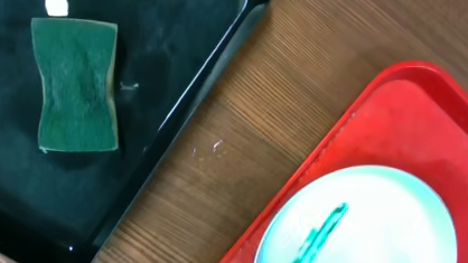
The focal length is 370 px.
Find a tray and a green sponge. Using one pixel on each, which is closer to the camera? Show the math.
Tray: pixel (413, 127), depth ≈ 31.0 cm
Green sponge: pixel (73, 43), depth ≈ 23.8 cm
Compare the depths: 23.8 < 31.0
Closer to the camera: green sponge
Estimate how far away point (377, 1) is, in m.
0.29
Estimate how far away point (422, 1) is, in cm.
29.6
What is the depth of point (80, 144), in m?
0.25
